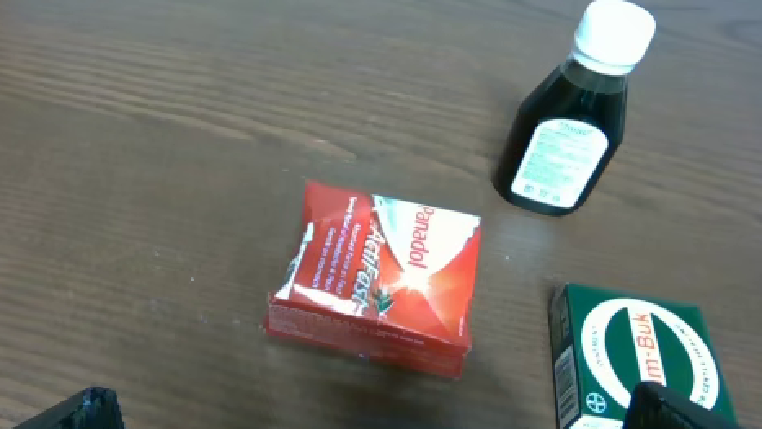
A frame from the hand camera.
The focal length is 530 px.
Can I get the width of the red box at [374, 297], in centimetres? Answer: I'd say 7.5 cm.
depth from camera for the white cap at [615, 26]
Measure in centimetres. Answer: That's 22.6 cm.
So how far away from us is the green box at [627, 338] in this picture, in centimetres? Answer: I'd estimate 22.1 cm.
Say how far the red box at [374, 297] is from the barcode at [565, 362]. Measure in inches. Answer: 3.4 in
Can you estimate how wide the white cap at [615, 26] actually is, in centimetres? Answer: Roughly 2.9 cm.
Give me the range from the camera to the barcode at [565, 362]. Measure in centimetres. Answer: Estimated at 22.4 cm.
